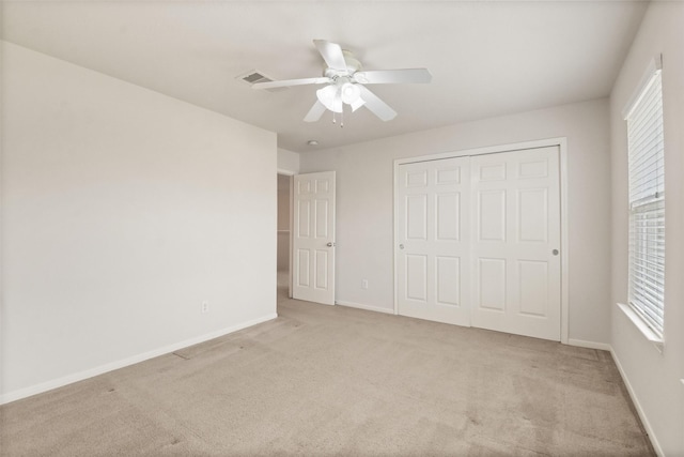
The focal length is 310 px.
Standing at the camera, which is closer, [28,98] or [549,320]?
[28,98]

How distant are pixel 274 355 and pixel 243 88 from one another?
2.45m

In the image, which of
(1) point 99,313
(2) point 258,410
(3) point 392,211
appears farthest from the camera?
(3) point 392,211

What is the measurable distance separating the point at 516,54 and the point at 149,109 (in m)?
3.06

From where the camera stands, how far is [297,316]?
4.14m

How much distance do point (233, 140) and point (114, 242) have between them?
1.63 meters

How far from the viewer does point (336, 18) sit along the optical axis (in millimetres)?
1832

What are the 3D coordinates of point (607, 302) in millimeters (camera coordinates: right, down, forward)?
(2546, 707, 2957)

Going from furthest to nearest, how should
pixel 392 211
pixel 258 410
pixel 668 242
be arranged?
pixel 392 211
pixel 258 410
pixel 668 242

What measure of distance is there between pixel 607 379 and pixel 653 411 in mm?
788

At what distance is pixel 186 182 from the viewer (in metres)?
3.10

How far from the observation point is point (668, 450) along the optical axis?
1.47 metres

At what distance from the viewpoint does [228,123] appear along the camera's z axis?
3.49 metres

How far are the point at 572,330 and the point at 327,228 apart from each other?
3223 mm

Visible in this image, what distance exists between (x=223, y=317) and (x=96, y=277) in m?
1.33

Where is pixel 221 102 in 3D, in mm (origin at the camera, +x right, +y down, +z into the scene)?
(-1201, -1260, 3082)

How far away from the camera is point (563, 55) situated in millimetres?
2219

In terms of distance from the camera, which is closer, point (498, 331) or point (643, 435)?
point (643, 435)

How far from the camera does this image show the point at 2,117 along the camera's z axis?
81.0 inches

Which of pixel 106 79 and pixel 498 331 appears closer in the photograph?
pixel 106 79

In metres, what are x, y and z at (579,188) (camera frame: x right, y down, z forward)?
(2.37, -0.39, 3.08)

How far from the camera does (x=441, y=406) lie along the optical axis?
2049 millimetres

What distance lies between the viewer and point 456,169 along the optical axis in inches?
148
